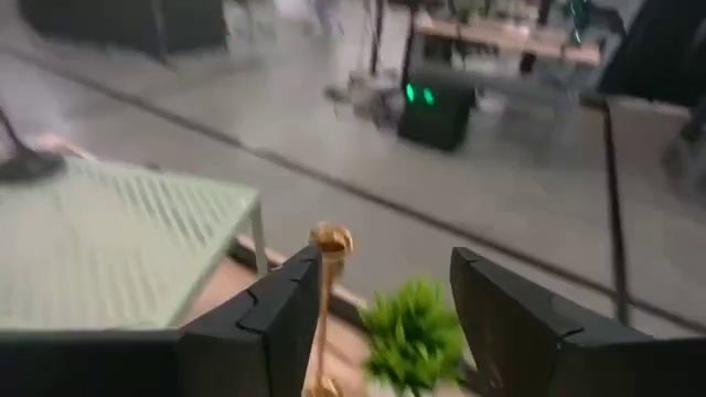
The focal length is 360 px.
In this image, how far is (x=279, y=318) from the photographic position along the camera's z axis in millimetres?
65

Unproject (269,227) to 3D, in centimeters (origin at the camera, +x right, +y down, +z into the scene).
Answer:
(-44.2, 15.0, 189.5)

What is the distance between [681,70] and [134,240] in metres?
4.12

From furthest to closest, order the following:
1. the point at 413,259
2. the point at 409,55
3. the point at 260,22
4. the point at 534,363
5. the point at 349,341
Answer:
the point at 260,22
the point at 409,55
the point at 413,259
the point at 349,341
the point at 534,363

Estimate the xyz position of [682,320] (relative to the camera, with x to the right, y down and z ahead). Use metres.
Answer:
(1.566, 0.576, 1.690)

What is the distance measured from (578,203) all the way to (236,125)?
256.7 centimetres

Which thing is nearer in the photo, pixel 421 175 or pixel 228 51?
pixel 421 175

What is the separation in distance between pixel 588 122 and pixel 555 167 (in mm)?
1324

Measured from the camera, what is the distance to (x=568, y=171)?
280.1 cm

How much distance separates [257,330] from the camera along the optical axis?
5.9 cm

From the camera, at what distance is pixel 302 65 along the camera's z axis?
4.22 m

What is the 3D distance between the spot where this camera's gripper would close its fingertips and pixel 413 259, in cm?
176.4

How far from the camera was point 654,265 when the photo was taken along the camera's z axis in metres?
1.99

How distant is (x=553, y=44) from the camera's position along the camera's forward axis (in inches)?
94.17

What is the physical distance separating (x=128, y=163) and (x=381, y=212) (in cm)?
160.4

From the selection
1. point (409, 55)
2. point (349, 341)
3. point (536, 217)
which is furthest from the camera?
point (409, 55)

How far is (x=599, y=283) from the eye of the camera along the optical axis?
5.983ft

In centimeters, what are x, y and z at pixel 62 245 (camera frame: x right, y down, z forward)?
(-27.7, 4.4, 33.7)

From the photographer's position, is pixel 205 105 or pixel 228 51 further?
pixel 228 51

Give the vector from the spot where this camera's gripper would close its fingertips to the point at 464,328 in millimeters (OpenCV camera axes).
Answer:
(19, 16, -14)

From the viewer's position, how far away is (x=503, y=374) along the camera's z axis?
0.08 metres

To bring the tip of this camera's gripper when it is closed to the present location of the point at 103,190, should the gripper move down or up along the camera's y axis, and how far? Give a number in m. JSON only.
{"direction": "up", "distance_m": 0.029}

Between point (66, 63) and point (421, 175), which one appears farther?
point (66, 63)

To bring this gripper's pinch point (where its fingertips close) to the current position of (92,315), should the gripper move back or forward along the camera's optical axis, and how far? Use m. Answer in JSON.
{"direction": "forward", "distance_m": 0.171}

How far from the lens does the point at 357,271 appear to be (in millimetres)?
1718

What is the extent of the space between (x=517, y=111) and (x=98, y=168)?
3942 mm

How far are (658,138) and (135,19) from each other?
17.323 feet
